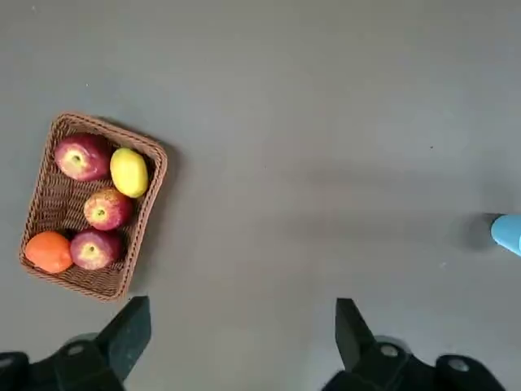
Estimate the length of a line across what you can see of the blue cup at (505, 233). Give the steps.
Actual span ~ 6.1 cm
Edges: (505, 215), (505, 248)
Apparent span = 248 - 215 = 33 px
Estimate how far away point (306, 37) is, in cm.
53.8
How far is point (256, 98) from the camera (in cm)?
55.6
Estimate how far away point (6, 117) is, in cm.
56.3
